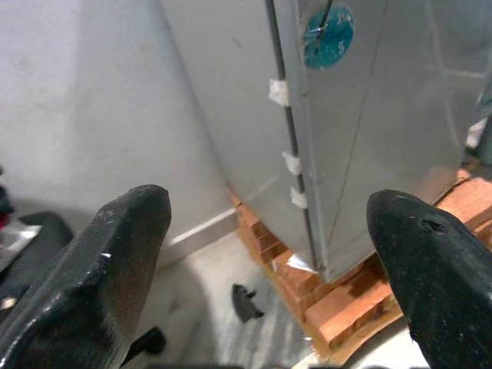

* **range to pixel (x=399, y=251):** 3 inches.
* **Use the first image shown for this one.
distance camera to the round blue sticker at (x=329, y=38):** 14 inches.
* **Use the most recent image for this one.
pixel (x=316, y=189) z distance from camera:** 19 inches.
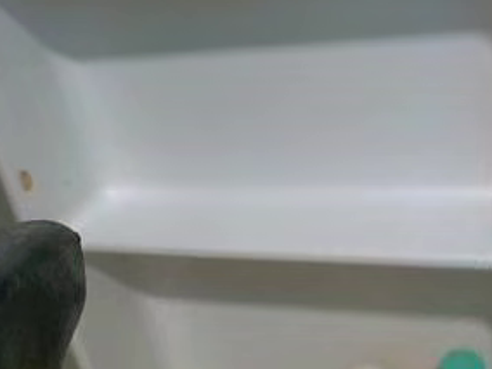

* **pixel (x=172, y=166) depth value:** 20 inches.
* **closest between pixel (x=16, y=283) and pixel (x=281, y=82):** Pixel (x=16, y=283).
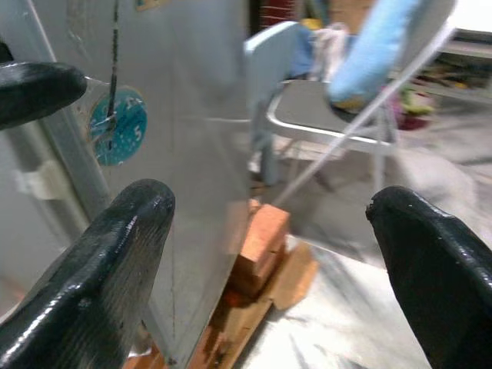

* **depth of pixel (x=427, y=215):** 3 inches.
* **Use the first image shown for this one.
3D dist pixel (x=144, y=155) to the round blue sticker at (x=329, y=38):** 25 inches.
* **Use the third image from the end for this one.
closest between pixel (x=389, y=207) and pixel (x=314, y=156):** Pixel (x=389, y=207).
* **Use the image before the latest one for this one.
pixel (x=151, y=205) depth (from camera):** 20 inches.
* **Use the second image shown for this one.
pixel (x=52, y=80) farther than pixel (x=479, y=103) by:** 3 inches.
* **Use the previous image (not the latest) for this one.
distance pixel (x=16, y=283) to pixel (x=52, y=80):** 17 inches.
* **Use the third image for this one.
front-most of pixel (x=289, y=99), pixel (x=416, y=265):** Pixel (x=416, y=265).
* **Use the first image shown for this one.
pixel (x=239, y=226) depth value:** 43 inches.
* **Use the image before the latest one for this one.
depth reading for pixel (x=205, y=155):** 20 inches.
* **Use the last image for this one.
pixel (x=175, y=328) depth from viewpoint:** 21 inches.
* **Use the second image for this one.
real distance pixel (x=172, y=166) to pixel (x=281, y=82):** 4 inches.
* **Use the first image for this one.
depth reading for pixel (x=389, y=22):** 15 inches.
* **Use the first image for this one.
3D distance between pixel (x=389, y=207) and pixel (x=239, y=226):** 40 inches.
